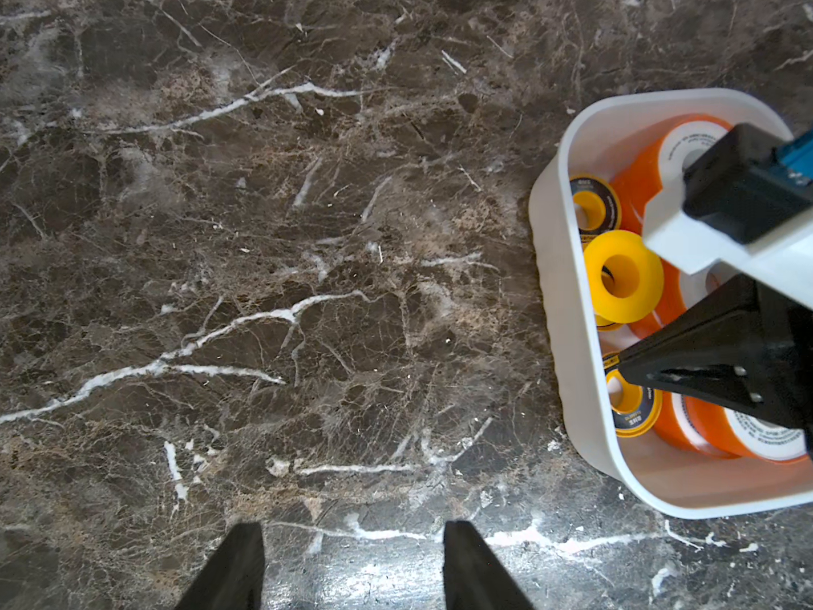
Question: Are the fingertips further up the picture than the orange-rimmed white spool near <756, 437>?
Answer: no

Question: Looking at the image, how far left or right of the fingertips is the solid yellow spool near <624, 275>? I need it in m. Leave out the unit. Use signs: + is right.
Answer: +0.188

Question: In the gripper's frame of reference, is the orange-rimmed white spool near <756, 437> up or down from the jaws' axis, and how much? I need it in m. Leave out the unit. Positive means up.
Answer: -0.078

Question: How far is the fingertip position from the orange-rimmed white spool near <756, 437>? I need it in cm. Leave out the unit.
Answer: 28.8

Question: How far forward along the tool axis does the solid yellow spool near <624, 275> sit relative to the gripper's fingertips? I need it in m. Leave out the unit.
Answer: 0.185

